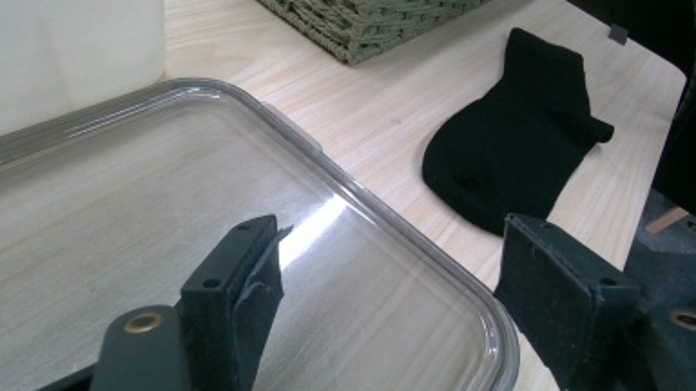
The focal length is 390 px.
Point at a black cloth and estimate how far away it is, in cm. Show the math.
Location: (510, 147)
Edge pixels: (475, 101), (571, 173)
Size in the image = √((571 − 475)² + (173 − 101)²) = 120 px
True size ≈ 7.8 cm
Distance from the camera = focal length × true size ÷ size in the image = 390 × 7.8 ÷ 120 = 25.4 cm
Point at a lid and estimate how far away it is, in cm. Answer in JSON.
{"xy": [111, 190], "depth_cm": 15.6}
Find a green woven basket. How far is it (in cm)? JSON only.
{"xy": [357, 28], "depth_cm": 23.6}
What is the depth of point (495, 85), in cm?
29.0
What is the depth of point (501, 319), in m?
0.17
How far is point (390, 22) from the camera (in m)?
0.26
